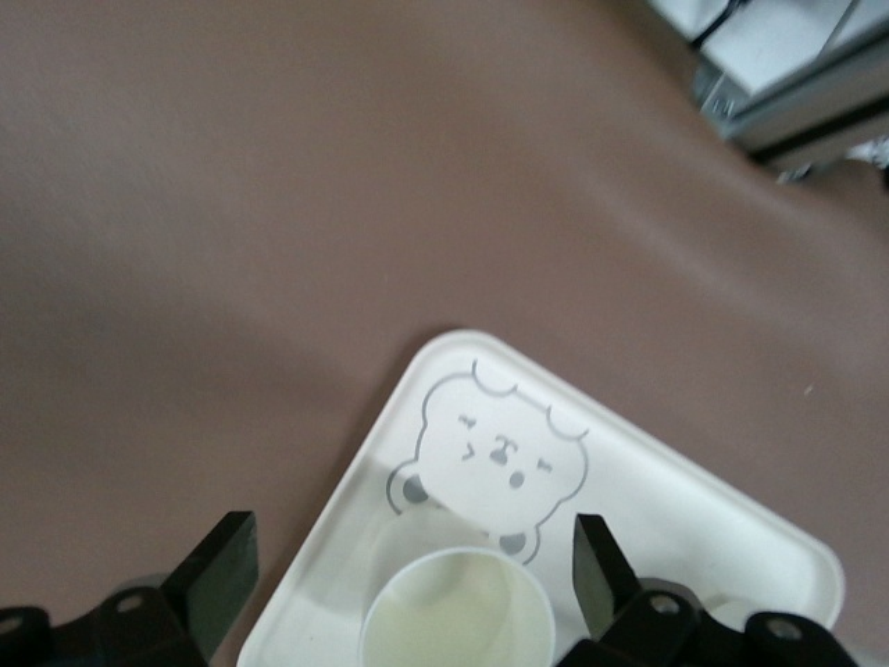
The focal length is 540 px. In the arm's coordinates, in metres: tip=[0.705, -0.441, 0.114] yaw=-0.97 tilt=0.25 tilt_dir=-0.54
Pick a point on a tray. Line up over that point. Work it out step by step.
Tray: at (695, 516)
Where the gripper would land: (379, 466)
Gap right in the image ≈ 0.183 m
Gap up in the image ≈ -0.041 m
Image right, in the arm's axes = (cos(yaw), sin(yaw)) = (cos(-0.97), sin(-0.97)) = (0.565, -0.825)
Image up, in the arm's axes = (-sin(yaw), cos(yaw)) = (0.825, 0.565)
Move = gap right × image right + gap up × image up = 0.183 × (0.565, -0.825) + (-0.041) × (0.825, 0.565) = (0.070, -0.174) m
Goal = tip + move = (0.705, -0.441) + (0.070, -0.174) = (0.775, -0.615) m
Length of the move = √(0.070² + (-0.174)²) = 0.188 m
Lined up already (within 0.02 m)? 0.188 ≥ 0.02, so no
